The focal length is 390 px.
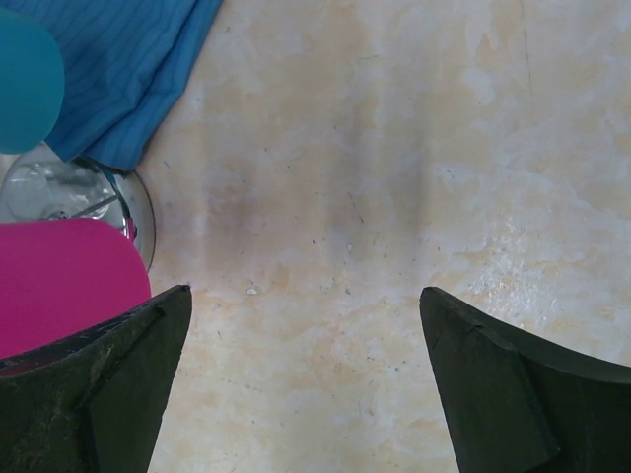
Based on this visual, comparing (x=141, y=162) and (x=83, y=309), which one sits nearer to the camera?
(x=83, y=309)

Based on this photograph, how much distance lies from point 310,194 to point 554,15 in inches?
7.25

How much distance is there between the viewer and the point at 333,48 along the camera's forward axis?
0.853ft

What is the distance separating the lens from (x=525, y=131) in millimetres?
238

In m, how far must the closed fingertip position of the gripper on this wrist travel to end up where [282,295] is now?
0.146

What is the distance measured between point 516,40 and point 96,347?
26.9cm

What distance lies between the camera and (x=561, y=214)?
0.781 feet

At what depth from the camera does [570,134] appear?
232mm

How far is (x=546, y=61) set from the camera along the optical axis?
0.230 metres

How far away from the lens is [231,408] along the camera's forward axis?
316 millimetres

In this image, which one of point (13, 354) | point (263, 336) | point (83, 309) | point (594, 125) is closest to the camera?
point (13, 354)

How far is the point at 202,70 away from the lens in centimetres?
28.5

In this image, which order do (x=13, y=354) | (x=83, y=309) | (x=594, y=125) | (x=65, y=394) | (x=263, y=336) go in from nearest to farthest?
(x=65, y=394)
(x=13, y=354)
(x=83, y=309)
(x=594, y=125)
(x=263, y=336)

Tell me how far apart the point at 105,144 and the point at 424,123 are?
0.751 feet

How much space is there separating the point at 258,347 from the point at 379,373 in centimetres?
9.4

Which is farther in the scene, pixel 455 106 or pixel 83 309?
pixel 455 106

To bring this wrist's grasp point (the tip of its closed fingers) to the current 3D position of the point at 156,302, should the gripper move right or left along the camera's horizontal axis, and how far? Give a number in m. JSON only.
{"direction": "left", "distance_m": 0.046}

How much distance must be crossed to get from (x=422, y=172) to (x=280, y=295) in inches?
5.31

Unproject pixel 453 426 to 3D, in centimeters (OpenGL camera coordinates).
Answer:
(4.2, -5.7, -11.8)

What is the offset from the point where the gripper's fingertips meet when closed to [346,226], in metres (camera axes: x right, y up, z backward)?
(0.026, 0.030, -0.124)

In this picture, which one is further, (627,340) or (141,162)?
(141,162)

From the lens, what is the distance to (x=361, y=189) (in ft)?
0.877

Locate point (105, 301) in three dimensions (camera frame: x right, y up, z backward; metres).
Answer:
(-0.097, -0.028, -0.177)

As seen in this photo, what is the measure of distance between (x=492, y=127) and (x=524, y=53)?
46 millimetres

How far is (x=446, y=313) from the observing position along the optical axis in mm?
122

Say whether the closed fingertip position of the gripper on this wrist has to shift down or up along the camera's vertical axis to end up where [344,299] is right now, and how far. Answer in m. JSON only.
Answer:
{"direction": "down", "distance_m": 0.023}

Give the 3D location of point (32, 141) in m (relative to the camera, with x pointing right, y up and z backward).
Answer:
(-0.172, 0.060, -0.232)
